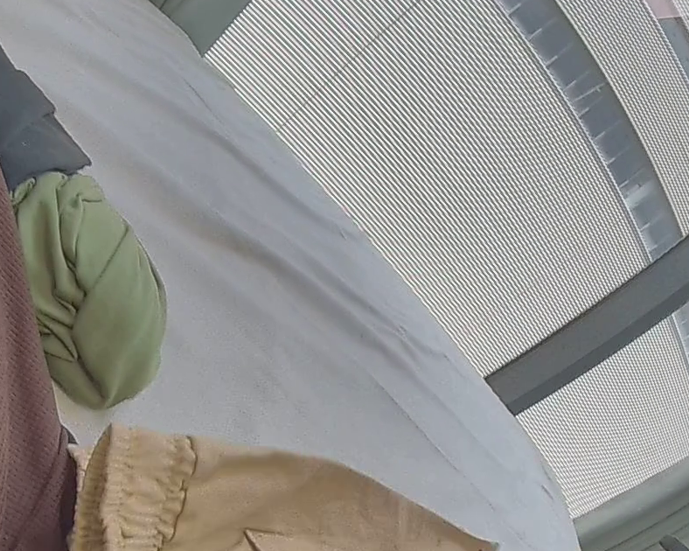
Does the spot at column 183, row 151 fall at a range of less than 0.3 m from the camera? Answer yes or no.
no
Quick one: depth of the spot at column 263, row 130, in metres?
Its depth is about 0.924 m.
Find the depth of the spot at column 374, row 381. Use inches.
Depth: 19.8 in.
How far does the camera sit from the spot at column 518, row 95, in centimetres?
It's 114.6 cm away.
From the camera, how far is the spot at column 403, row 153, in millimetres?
1204 mm.
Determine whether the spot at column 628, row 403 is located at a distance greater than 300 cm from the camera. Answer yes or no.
no
